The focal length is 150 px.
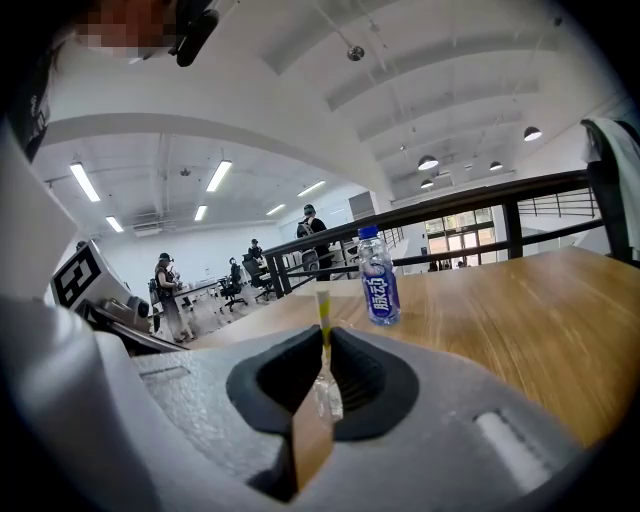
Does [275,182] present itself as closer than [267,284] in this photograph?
No

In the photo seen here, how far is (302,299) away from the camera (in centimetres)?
59.8

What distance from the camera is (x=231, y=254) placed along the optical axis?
5548mm

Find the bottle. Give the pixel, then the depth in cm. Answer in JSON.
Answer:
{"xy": [378, 275], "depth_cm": 27.5}

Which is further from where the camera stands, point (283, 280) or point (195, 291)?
point (195, 291)

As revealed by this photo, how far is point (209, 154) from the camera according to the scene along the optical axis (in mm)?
2629

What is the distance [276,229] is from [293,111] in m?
5.150

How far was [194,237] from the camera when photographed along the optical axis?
4661mm

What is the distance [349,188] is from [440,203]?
5110 mm

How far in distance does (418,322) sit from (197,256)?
6568 mm

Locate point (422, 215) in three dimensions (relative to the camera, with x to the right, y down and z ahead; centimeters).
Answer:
(40.5, -15.1, 55.5)

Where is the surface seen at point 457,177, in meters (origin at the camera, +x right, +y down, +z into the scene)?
(4.849, -2.720, 4.140)

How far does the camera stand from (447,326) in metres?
0.219

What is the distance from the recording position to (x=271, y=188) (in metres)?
4.989

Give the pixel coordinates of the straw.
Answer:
(323, 302)

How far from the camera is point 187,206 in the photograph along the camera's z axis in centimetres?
412.1

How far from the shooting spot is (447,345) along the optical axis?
0.180 m

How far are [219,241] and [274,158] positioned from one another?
12.842ft

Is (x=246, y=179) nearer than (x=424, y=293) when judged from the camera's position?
No
